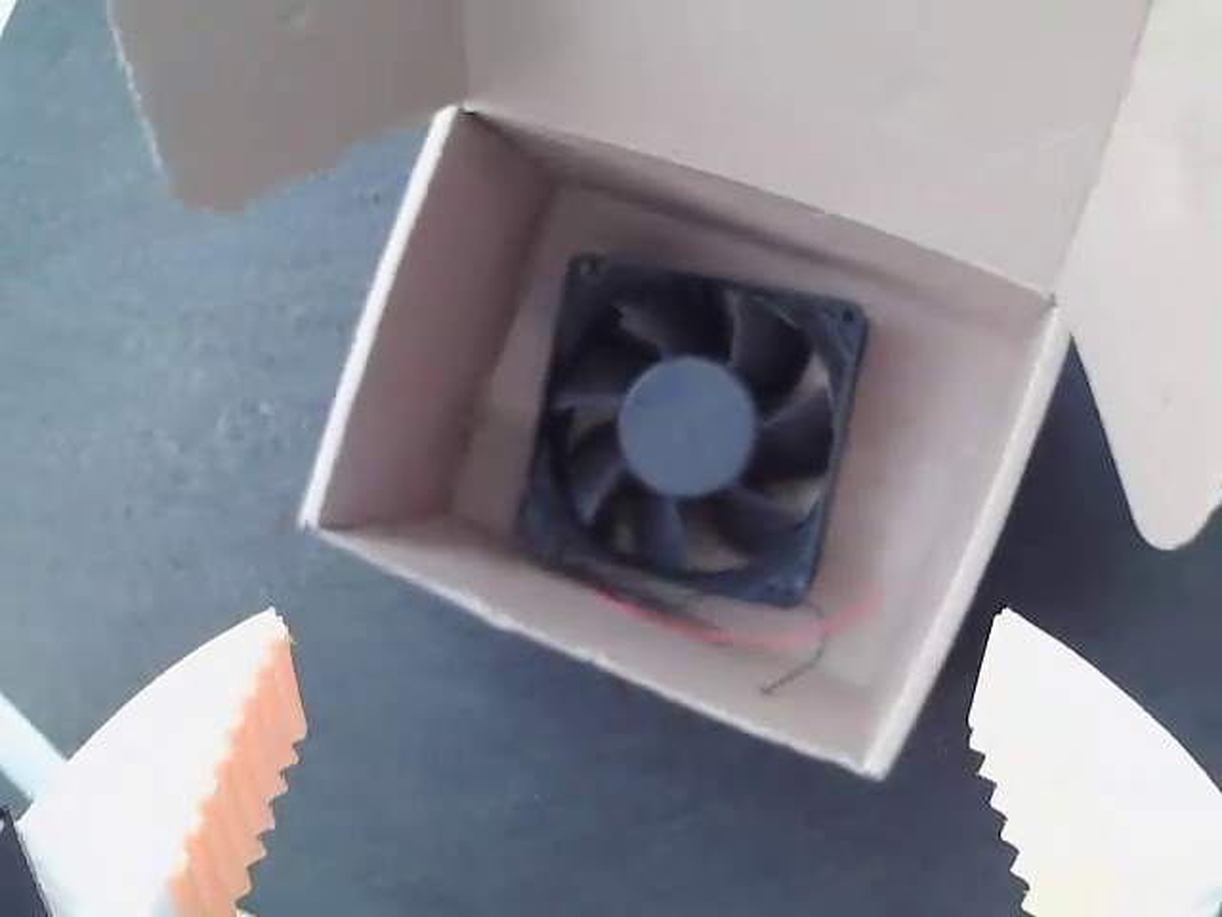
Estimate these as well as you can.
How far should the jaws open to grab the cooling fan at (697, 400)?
9.1 cm
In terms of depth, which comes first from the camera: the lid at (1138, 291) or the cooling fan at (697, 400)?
the lid
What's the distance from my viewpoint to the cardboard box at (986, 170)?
21.5 cm
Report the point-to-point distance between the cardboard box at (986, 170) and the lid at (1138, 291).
5.5 cm
